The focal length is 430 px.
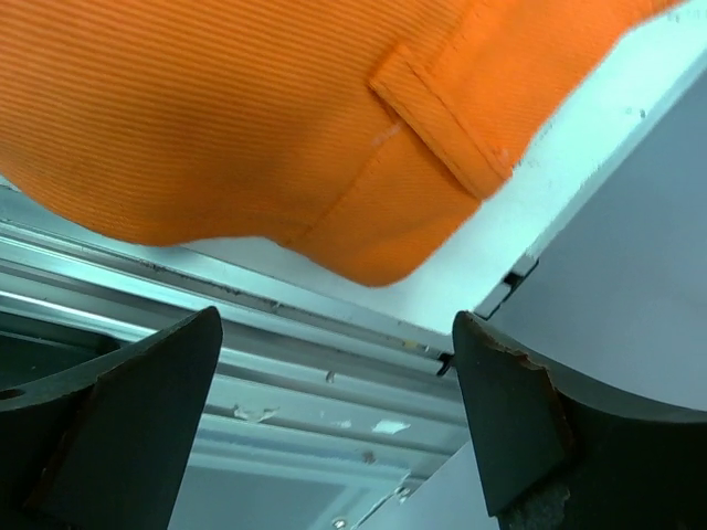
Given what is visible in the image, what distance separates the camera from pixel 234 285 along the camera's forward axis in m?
0.19

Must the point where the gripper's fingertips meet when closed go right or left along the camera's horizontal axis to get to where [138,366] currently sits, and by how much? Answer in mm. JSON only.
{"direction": "left", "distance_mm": 40}

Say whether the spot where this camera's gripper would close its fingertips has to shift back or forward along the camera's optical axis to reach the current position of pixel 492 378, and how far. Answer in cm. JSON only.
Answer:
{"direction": "back", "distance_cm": 3.9}

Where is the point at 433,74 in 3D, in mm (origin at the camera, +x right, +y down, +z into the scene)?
(19, -48, 104)

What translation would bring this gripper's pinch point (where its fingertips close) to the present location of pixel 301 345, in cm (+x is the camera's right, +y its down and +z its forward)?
(-1.9, 1.9, 6.1)

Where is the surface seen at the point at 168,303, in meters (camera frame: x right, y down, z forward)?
(-0.078, 0.013, 0.181)

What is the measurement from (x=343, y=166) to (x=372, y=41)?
29 mm

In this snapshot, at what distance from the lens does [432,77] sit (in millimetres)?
103

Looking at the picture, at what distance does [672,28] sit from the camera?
137 mm

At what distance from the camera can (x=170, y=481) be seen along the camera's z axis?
4.36 inches

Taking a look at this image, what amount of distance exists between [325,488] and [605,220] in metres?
0.23

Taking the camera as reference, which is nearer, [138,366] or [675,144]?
[138,366]

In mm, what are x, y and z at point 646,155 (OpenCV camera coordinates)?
(128, -51, 187)

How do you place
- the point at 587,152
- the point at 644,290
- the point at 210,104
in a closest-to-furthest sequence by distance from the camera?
the point at 210,104 < the point at 587,152 < the point at 644,290

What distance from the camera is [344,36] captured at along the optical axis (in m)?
0.09

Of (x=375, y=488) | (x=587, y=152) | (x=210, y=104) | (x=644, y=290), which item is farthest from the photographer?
(x=375, y=488)

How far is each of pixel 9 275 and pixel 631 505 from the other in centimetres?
19.3

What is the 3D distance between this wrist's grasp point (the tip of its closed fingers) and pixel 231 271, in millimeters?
57

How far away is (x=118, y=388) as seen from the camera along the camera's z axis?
0.278ft

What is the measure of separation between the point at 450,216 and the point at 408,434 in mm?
162

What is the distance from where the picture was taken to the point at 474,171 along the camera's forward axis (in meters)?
0.12

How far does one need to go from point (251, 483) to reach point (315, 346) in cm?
10.9

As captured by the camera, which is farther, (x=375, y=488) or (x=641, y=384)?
(x=375, y=488)

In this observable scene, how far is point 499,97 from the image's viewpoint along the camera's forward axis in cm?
11.6

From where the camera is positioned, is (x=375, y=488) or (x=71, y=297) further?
(x=375, y=488)

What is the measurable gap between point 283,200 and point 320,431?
0.16 metres

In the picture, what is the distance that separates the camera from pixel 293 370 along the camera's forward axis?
0.21 meters
